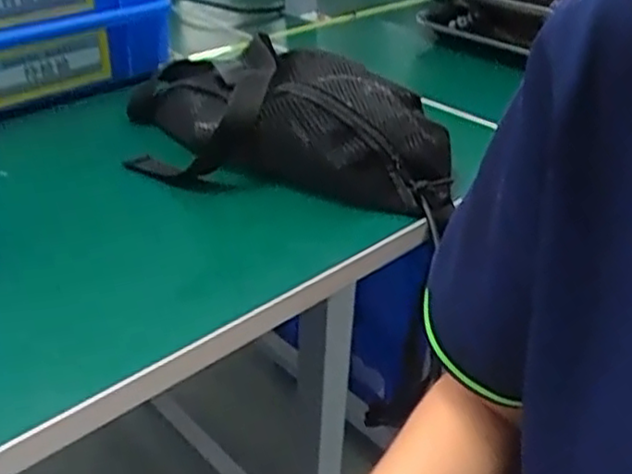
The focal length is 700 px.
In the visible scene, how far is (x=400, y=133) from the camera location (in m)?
0.511

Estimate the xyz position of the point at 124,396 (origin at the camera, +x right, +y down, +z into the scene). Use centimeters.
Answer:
(-9.8, 8.1, 35.6)

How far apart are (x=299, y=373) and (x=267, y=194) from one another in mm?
372

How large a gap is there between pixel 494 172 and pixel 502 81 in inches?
20.47

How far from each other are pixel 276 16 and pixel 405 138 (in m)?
0.486

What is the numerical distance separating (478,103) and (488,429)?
0.496 metres

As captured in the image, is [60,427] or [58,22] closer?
[60,427]

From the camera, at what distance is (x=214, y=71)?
0.611 meters

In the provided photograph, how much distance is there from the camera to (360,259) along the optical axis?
46.0cm

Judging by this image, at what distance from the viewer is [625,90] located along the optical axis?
0.247 metres

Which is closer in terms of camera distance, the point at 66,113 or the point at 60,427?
the point at 60,427

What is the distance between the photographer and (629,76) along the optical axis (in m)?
0.245

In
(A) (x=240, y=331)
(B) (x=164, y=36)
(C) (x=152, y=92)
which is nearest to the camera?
(A) (x=240, y=331)

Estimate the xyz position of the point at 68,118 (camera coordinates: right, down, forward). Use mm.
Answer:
(-236, -112, 663)

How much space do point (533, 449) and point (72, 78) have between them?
1.803 ft

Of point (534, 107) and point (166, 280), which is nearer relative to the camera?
point (534, 107)

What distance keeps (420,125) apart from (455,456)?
0.256 m

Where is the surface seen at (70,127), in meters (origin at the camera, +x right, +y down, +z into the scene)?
(-0.230, -0.103, 0.654)

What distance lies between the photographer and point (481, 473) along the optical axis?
0.369 m

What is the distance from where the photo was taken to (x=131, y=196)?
570 millimetres

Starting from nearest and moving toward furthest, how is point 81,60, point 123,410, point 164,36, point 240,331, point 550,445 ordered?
point 550,445
point 123,410
point 240,331
point 81,60
point 164,36

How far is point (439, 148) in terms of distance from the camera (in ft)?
1.739

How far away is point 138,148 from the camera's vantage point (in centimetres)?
57.7
